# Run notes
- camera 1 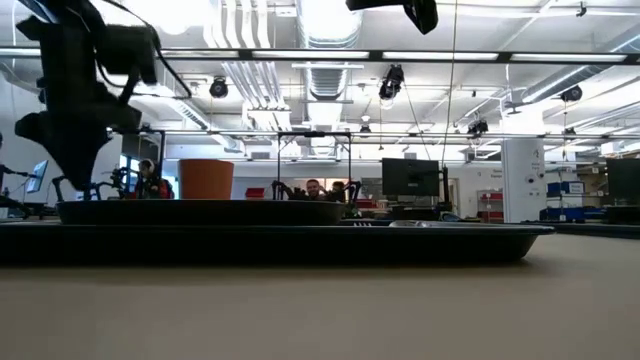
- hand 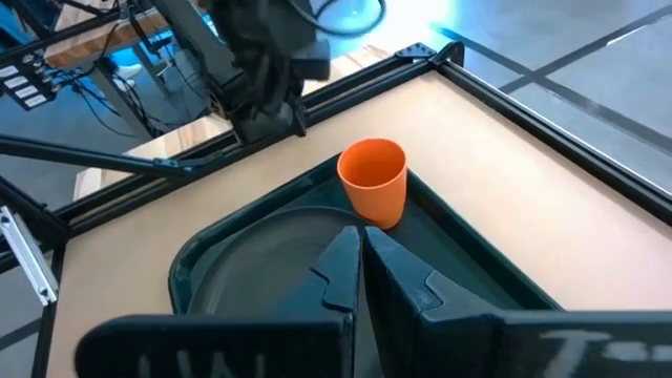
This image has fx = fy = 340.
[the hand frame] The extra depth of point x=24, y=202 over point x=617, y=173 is 8.7 centimeters.
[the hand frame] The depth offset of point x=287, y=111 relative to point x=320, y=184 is -9.5 centimeters.
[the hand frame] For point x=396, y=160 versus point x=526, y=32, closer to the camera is point x=396, y=160.
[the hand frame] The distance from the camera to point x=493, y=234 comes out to 41.4 centimeters.
